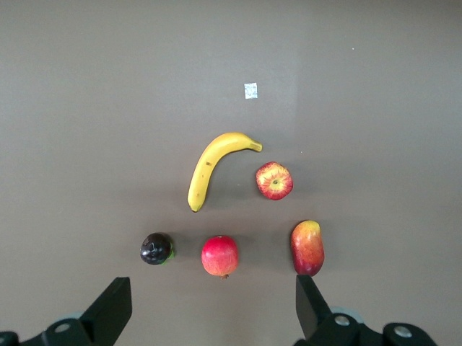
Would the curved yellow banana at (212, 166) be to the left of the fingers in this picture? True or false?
true
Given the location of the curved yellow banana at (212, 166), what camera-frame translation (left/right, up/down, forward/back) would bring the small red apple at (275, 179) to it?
11.9cm to the left / 2.6cm up / 2.0cm forward
